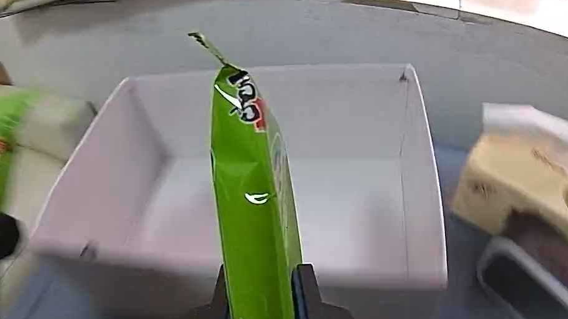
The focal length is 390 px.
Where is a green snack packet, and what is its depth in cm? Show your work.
Position in the image: (257, 215)
Edges: (226, 290), (289, 281)
Span in the image = √((289 − 226)² + (290 − 281)²) = 64 px
Physical span ≈ 1.4 cm
Depth = focal length × physical span / span in the image = 390 × 1.4 / 64 = 8.5 cm
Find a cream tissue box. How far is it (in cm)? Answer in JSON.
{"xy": [535, 161], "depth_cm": 26.1}
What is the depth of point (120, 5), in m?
0.577
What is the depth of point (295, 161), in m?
0.413
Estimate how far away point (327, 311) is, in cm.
9.2
